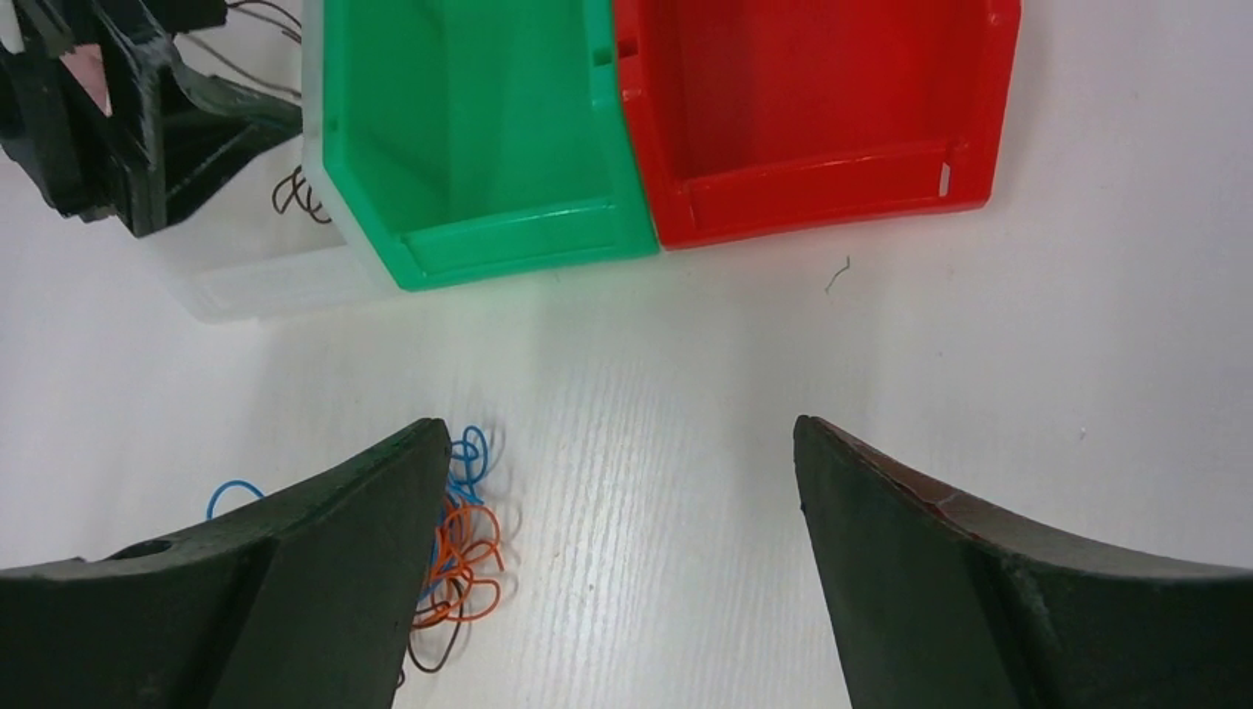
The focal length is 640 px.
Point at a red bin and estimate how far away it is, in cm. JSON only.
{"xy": [816, 107], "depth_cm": 27.2}
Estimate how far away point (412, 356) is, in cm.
31.9
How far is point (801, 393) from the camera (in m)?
0.263
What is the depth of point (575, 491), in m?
0.287
